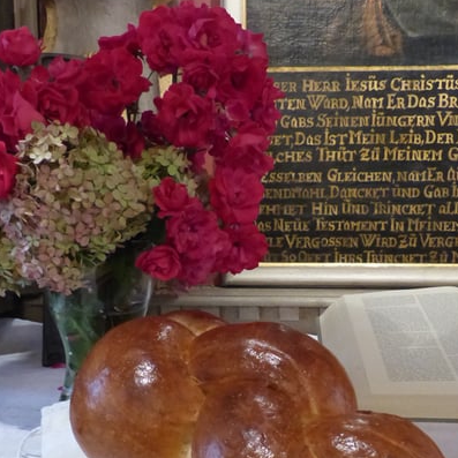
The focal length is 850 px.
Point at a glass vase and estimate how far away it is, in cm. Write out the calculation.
Location: (97, 308)
Edges: (60, 400), (139, 249)
Apparent size = sqrt((139 - 60)^2 + (400 - 249)^2) = 170 px
True size: about 15.1 cm
Distance = focal length * true size / apparent size = 850 * 15.1 / 170 = 75.5 cm
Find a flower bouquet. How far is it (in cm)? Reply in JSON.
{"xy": [113, 160], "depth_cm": 67.7}
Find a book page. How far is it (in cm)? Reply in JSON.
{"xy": [420, 354], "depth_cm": 87.7}
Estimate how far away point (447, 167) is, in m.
1.227
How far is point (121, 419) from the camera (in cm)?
56.7
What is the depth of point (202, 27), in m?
0.682
